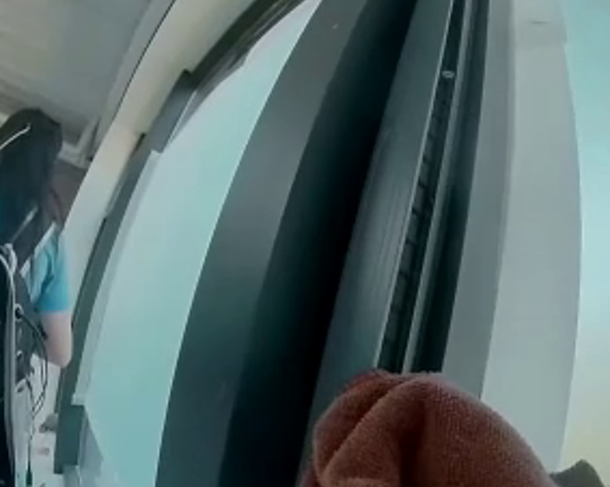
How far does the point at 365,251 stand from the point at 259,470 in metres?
0.098

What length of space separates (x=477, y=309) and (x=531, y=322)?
3.4 cm

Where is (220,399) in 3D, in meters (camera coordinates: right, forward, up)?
(-0.036, 0.120, -0.060)

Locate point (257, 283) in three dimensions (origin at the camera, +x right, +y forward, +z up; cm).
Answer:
(-1.9, 13.2, -1.5)

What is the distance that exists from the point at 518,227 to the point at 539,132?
0.243 feet

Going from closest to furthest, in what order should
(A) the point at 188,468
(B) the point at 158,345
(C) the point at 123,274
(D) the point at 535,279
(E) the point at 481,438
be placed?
(E) the point at 481,438, (A) the point at 188,468, (D) the point at 535,279, (B) the point at 158,345, (C) the point at 123,274

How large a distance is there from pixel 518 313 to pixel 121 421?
3.018 ft

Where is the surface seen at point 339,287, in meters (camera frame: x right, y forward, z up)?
(0.014, 0.135, -0.018)

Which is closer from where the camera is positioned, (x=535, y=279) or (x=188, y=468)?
(x=188, y=468)

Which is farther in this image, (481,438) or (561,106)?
(561,106)

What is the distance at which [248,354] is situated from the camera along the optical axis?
4.74 inches

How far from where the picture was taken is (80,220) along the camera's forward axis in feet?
7.291

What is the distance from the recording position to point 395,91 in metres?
0.172

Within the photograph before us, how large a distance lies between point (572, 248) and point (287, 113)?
17.0 cm

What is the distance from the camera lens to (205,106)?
1.211 metres

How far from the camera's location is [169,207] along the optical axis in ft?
3.145

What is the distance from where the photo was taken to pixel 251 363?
0.392 ft

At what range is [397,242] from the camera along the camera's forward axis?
12.3 centimetres

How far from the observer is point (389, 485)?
2.97 inches

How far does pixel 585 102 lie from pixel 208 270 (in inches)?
10.12

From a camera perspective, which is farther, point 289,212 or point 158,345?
point 158,345

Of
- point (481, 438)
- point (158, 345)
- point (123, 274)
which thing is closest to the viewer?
point (481, 438)

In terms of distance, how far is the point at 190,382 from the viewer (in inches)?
5.84
